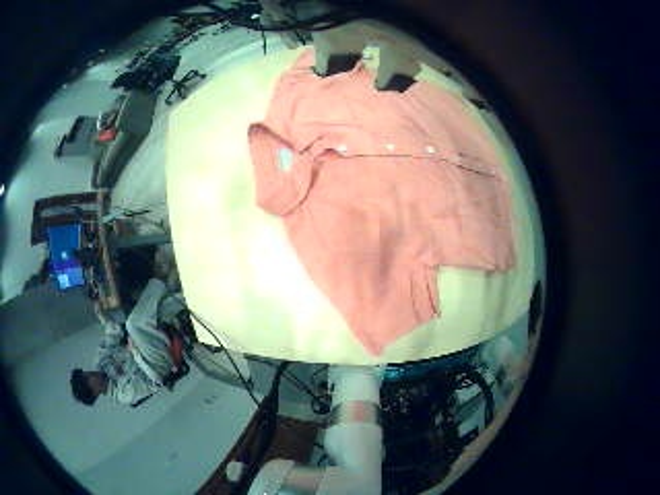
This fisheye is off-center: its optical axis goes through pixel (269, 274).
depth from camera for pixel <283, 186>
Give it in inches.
8.7 inches
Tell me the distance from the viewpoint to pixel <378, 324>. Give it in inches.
8.7 inches
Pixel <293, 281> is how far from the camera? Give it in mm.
263 millimetres
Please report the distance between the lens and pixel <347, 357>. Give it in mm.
254 millimetres
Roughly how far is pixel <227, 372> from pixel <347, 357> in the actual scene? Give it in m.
1.703 metres
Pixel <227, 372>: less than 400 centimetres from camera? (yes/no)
yes
